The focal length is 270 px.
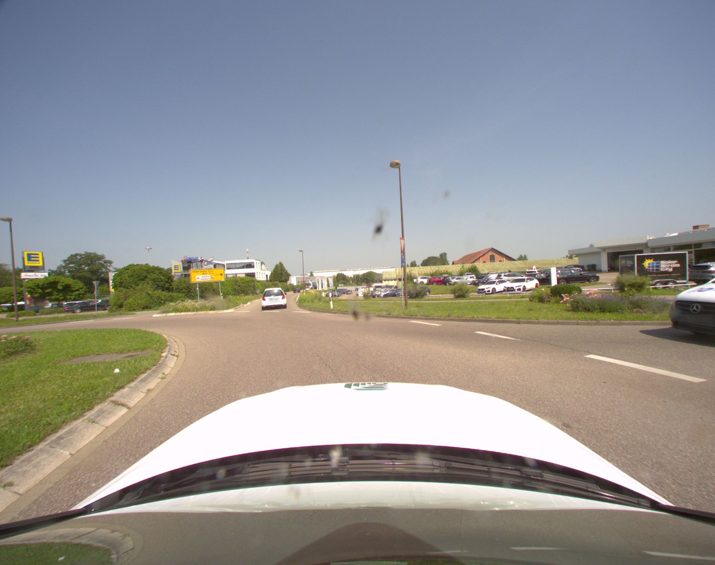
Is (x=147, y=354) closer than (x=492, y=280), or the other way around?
(x=147, y=354)

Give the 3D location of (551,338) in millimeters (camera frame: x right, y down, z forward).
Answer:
(4595, 1383, 6501)

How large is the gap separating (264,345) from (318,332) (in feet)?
6.62

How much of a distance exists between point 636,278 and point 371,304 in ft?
57.6

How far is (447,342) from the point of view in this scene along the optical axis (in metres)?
6.57

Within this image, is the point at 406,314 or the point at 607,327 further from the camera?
the point at 406,314

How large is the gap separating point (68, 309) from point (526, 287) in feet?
178

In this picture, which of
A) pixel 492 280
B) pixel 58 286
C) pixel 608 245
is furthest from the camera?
pixel 608 245

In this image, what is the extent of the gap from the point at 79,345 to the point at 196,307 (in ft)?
48.9

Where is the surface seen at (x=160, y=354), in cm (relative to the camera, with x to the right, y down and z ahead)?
(-441, 159, 585)

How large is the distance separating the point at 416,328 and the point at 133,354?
751 cm

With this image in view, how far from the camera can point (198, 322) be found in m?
13.8

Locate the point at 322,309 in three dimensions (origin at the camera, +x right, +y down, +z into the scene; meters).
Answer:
(-2.39, 1.68, 16.12)

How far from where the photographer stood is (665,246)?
1474 inches

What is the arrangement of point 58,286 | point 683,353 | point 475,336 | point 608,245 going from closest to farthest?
point 683,353
point 475,336
point 58,286
point 608,245

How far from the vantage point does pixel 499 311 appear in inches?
445

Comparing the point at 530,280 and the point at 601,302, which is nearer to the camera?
the point at 601,302

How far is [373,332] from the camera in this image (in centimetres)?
839

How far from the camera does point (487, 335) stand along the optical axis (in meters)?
7.25

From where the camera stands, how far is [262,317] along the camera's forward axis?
14.2 metres

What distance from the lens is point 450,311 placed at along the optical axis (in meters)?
12.7

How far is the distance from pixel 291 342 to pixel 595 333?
784 centimetres

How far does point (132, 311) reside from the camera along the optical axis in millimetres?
28791
